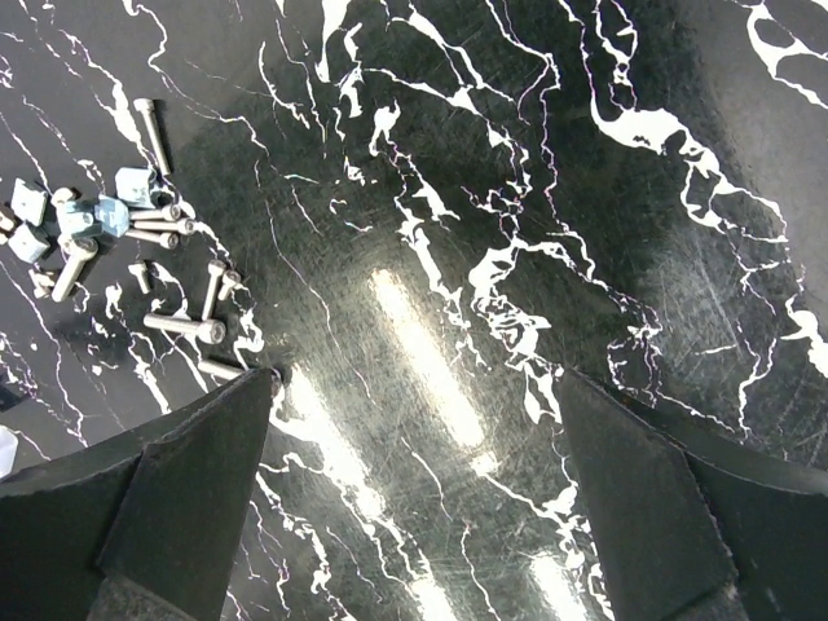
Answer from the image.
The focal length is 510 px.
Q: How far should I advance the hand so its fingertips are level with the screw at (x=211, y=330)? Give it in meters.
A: Approximately 0.083 m.
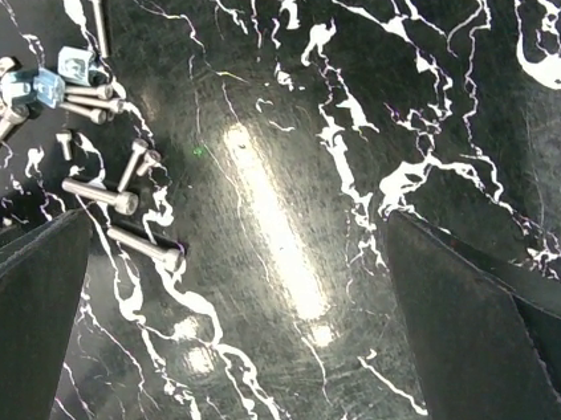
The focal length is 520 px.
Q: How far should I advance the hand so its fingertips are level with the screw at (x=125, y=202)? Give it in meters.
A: Approximately 0.087 m.
